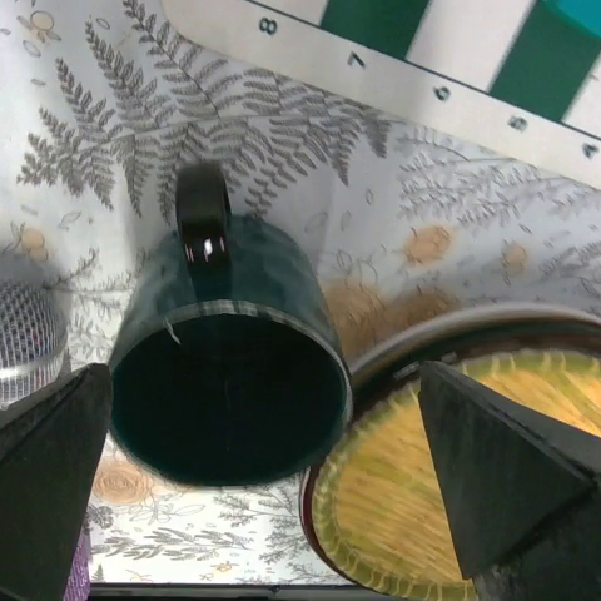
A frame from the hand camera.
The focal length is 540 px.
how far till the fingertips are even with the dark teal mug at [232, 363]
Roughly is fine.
Still 3 in.
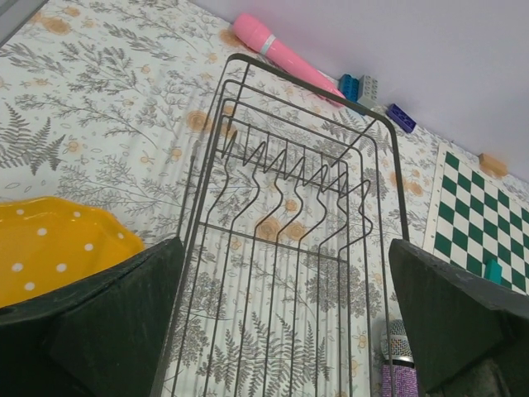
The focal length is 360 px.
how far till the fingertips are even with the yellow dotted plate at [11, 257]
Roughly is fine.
Still 3 in.
